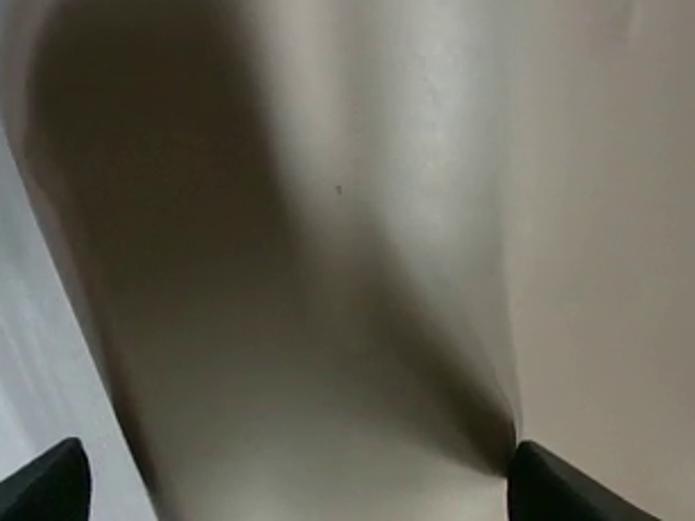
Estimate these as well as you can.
Work out how far point (379, 436) is from the camera's viewpoint. In centimetres, please. No need to be exact. Answer in JSON.
=> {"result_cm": 13}
Does point (23, 345) or point (612, 220) sit farther from the camera? Answer in JSON.
=> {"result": "point (23, 345)"}
What depth does the camera see point (284, 288) at, in centimetres? No need to be exact. Answer in JSON.
=> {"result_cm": 12}
